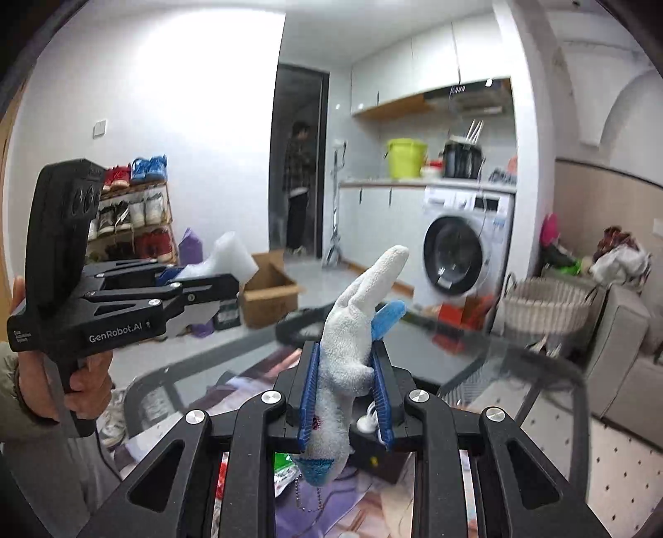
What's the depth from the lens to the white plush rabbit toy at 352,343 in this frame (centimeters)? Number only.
10.7
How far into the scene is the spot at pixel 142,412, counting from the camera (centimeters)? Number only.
26.8
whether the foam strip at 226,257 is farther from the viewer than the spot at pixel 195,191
No.
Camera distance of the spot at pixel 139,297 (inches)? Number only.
4.5
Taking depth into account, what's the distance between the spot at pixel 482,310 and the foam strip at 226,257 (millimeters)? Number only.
1294
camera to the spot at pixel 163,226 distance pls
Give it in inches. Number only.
42.5
